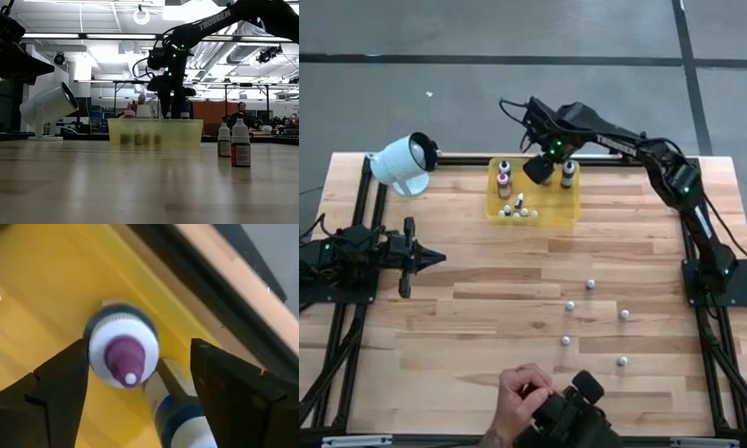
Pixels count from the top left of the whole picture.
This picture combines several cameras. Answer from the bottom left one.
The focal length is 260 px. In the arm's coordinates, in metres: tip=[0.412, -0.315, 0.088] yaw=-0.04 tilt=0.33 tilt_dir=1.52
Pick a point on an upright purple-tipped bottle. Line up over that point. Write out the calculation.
Upright purple-tipped bottle: at (123, 350)
Going straight down, the gripper lands at: (140, 348)
Gap right in the picture ≈ -0.007 m
Gap up in the picture ≈ 0.003 m
Picture right, in the arm's axes = (cos(yaw), sin(yaw)) = (cos(-0.04), sin(-0.04)) = (0.999, -0.040)
Picture up, in the arm's axes = (-sin(yaw), cos(yaw)) = (0.040, 0.999)
Move = gap right × picture right + gap up × picture up = -0.007 × (0.999, -0.040) + 0.003 × (0.040, 0.999) = (-0.007, 0.003) m
Target = tip + move = (0.412, -0.315) + (-0.007, 0.003) = (0.405, -0.312) m
Length of the move = √((-0.007)² + 0.003²) = 0.008 m
Lined up before moving (within 0.02 m)? 0.008 < 0.02, so yes
